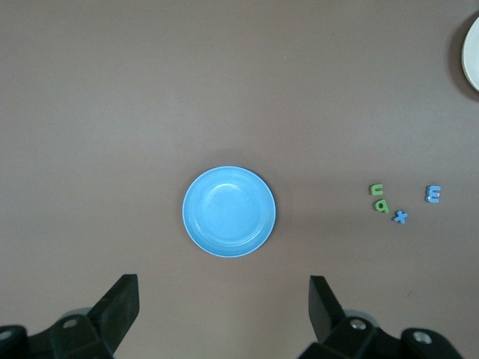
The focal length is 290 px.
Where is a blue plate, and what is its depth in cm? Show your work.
Position in the image: (228, 205)
Edges: (182, 211), (275, 211)
Apparent size = 275 - 182 = 93 px
Actual size ≈ 19.8 cm
Distance from the camera = focal length · actual size / apparent size = 290 · 19.8 / 93 = 61.7 cm
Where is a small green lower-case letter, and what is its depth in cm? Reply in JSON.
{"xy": [379, 205], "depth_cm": 63.8}
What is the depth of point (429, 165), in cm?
63.0
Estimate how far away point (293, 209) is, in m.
0.644
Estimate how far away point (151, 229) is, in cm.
65.3
